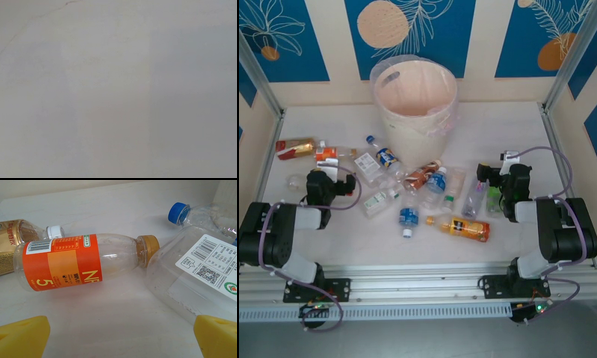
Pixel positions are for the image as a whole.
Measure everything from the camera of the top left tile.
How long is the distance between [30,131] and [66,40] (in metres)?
0.093

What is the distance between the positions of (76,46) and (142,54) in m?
0.051

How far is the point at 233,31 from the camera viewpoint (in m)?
0.282

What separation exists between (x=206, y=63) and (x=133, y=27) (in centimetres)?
6.8

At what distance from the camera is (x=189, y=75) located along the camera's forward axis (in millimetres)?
251

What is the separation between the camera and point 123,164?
0.658 ft

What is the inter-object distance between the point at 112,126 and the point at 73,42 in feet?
0.306

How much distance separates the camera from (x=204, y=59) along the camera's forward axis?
262mm

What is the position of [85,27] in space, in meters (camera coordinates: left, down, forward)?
(0.028, -0.049, 0.301)

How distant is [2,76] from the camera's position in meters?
0.264

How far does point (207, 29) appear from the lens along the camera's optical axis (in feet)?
0.936

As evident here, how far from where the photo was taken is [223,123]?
21.9 cm

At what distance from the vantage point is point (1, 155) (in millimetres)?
210

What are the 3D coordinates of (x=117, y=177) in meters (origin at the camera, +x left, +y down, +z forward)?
(0.001, 0.048, 0.195)

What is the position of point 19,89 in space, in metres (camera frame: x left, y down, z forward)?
(0.070, 0.000, 0.252)

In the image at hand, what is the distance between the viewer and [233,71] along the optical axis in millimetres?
250

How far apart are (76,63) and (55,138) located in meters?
0.071

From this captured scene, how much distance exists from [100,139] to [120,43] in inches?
3.66
